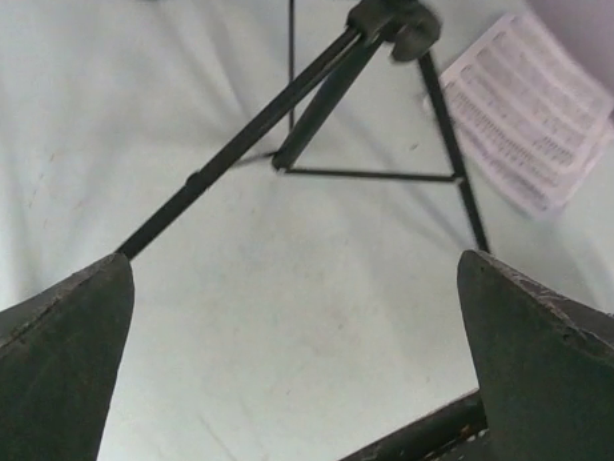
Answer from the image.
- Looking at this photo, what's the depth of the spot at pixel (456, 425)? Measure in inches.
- About 20.3 inches
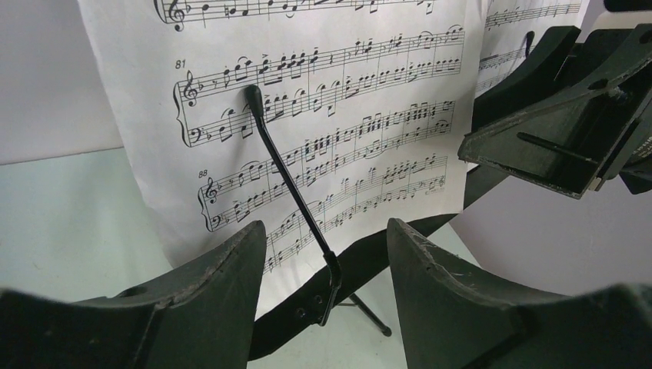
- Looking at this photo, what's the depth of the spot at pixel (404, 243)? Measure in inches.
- About 4.4 inches
